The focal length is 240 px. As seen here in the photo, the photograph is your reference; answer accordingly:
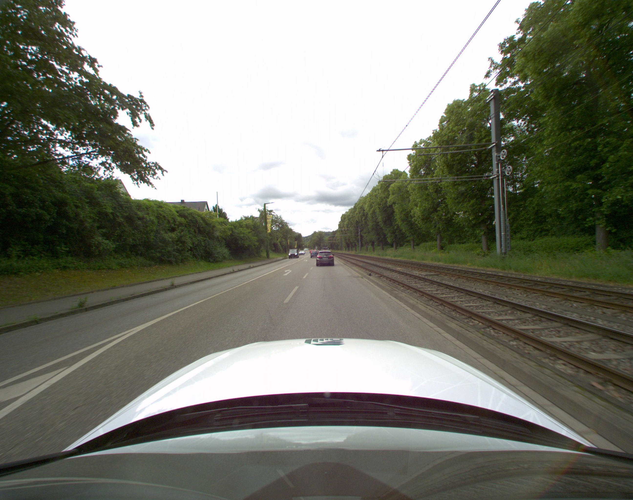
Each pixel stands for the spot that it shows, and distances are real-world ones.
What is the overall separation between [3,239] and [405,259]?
2916 centimetres

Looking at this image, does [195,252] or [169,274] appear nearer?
[169,274]

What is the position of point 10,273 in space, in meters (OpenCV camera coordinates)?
(-12.47, 0.99, 9.52)

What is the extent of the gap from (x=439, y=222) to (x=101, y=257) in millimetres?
29462

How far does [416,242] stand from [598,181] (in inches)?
1072

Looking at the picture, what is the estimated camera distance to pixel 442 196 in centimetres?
2445

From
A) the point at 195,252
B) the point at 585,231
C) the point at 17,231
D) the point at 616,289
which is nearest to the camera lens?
the point at 616,289

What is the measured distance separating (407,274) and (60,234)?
19043mm

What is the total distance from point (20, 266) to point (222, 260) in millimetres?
18081

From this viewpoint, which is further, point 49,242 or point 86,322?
point 49,242

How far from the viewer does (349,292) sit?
8352 mm

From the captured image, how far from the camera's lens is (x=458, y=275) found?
1236 cm

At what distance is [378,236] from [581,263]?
39.9 m

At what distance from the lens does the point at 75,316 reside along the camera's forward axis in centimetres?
671

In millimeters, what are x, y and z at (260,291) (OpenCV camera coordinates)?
(-2317, 1602, 9021)

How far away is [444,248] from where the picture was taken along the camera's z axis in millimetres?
26030

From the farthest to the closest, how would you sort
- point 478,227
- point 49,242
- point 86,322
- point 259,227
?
point 259,227, point 478,227, point 49,242, point 86,322

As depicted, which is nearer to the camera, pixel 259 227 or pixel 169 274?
pixel 169 274

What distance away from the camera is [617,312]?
211 inches

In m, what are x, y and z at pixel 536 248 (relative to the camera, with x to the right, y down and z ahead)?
(13.61, 0.00, 14.91)

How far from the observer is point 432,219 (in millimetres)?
26517

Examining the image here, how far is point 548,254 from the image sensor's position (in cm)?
1212

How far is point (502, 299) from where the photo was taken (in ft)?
21.4
